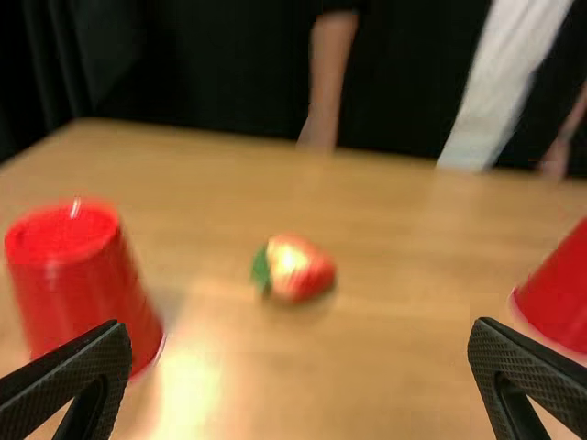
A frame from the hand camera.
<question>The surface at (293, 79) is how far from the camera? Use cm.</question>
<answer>62.5</answer>
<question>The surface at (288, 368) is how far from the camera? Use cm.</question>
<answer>28.0</answer>
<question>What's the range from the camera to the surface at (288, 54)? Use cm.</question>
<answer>60.3</answer>
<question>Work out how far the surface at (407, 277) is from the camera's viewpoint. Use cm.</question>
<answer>38.3</answer>
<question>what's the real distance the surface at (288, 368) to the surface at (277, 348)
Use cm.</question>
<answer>1.9</answer>
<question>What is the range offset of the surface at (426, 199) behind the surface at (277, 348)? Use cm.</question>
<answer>23.6</answer>
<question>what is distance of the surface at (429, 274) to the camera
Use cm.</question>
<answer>39.1</answer>
